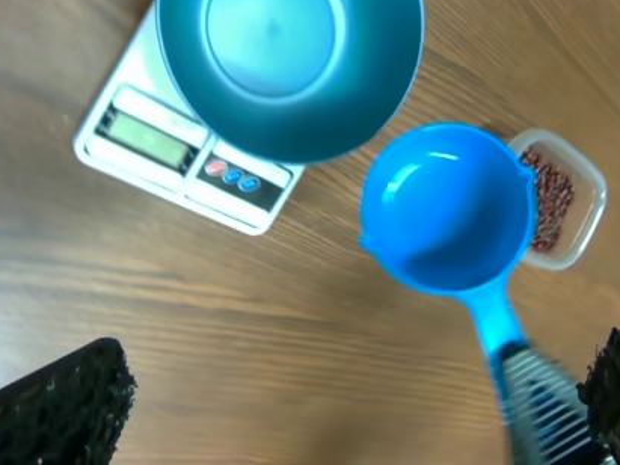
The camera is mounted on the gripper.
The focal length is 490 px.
Looking down the gripper's axis, the fingertips are behind the white square digital scale seen at (147,142) by 25.2 centimetres.
The off-center distance of the white square digital scale seen at (147,142) from the gripper centerline is 15.7 centimetres to the left.
